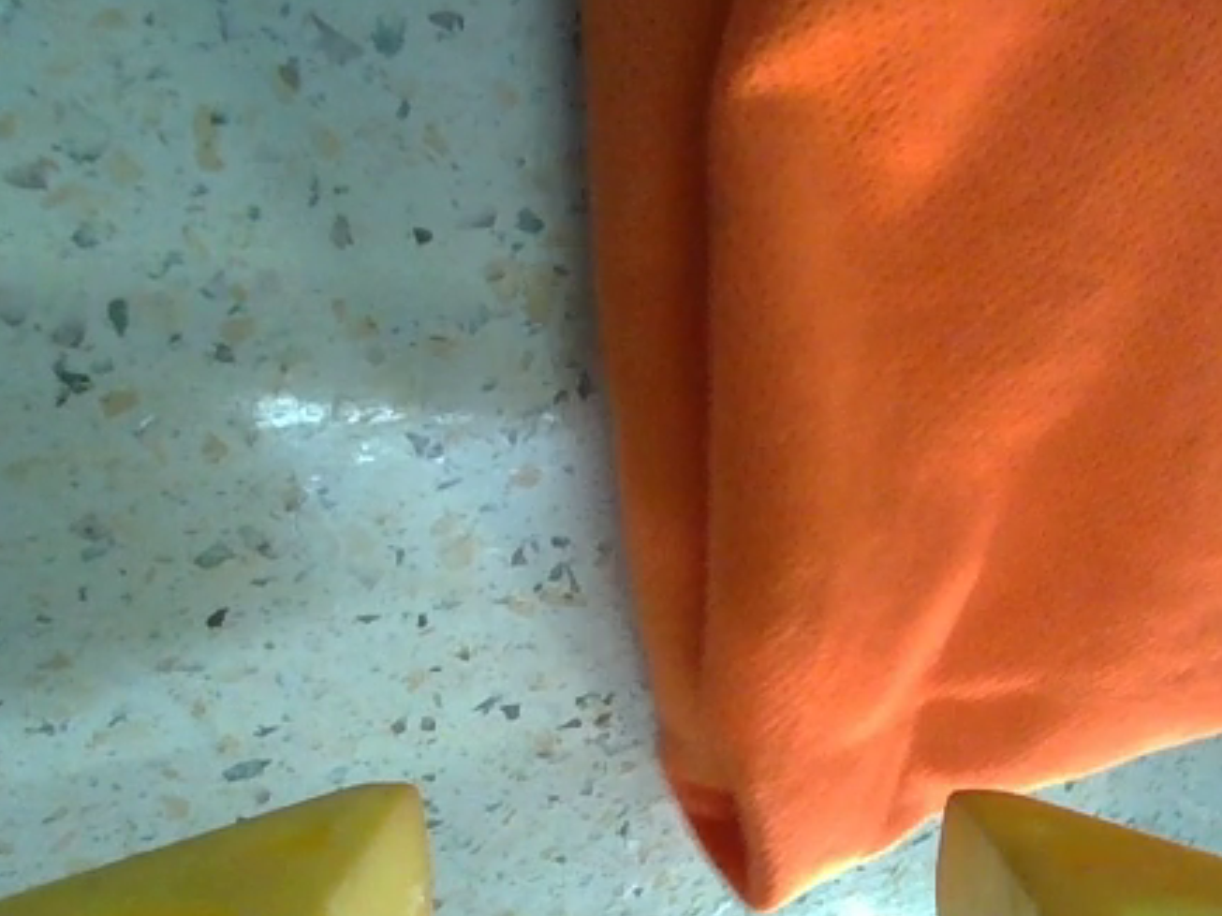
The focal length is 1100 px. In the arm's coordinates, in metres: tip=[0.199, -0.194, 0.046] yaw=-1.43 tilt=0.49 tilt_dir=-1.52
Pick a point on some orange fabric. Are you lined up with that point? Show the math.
Orange fabric: pixel (1080, 139)
Spot straight below the gripper: (524, 608)
Gap right in the image ≈ 0.053 m
Gap up in the image ≈ 0.050 m
Image right, in the arm's axes = (cos(yaw), sin(yaw)) = (cos(-1.43), sin(-1.43)) = (0.140, -0.990)
Image up, in the arm's axes = (-sin(yaw), cos(yaw)) = (0.990, 0.140)
Move = gap right × image right + gap up × image up = 0.053 × (0.140, -0.990) + 0.050 × (0.990, 0.140) = (0.057, -0.045) m
New position = tip + move = (0.199, -0.194) + (0.057, -0.045) = (0.256, -0.239) m
Distance to move = √(0.057² + (-0.045)²) = 0.073 m
Lined up (within 0.02 m)? 0.073 ≥ 0.02, so no
